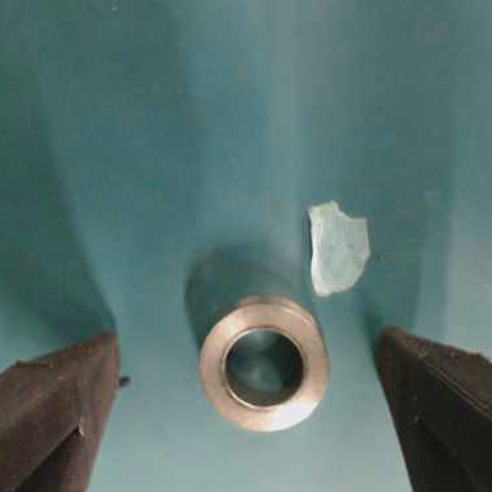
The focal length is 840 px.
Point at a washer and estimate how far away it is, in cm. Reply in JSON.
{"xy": [262, 365], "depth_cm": 17.8}
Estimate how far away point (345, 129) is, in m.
0.170
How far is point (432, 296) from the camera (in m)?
0.177
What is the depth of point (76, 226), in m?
0.173
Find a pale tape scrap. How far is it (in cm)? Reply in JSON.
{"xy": [340, 245], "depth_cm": 17.4}
